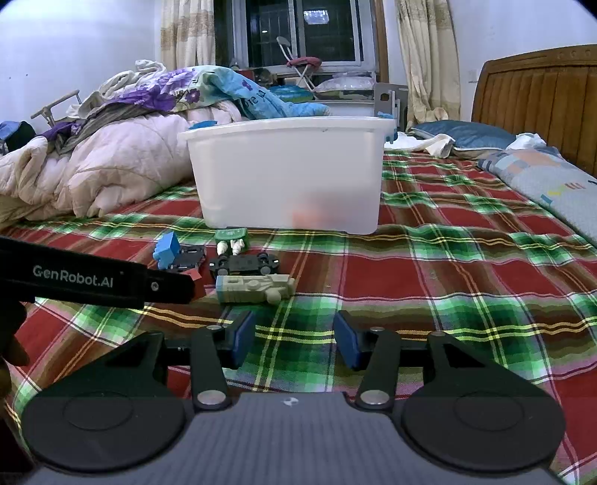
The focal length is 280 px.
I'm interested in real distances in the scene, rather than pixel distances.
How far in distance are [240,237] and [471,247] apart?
0.268 meters

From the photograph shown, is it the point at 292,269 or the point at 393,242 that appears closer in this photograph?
the point at 292,269

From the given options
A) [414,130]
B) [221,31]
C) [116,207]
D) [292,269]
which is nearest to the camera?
[292,269]

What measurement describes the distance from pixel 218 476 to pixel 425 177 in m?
0.655

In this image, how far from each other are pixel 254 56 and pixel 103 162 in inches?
108.34

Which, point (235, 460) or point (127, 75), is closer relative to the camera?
point (235, 460)

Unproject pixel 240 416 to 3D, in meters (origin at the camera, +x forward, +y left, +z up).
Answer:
(0.050, 0.011, -0.035)

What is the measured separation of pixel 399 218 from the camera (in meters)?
0.369

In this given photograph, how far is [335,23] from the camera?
6.849 feet

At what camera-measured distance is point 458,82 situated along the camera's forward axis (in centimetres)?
157.2

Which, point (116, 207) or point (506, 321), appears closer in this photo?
point (506, 321)

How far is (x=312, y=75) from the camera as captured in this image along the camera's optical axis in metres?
2.290

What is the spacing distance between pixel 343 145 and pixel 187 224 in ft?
0.812

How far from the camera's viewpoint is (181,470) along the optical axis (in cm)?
3.4

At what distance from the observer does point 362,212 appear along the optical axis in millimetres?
321

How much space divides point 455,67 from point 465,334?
2280mm

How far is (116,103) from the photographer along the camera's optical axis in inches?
19.65

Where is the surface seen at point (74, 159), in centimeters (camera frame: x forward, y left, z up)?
(47.4, 51.0, 21.2)

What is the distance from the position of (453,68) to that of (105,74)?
8.730 feet

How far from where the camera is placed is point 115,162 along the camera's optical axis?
461 millimetres

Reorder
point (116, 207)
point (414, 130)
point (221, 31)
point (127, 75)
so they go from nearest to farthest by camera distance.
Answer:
1. point (116, 207)
2. point (127, 75)
3. point (414, 130)
4. point (221, 31)

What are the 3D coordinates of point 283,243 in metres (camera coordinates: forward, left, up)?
(0.319, 0.012, 0.007)

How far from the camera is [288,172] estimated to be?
315 millimetres
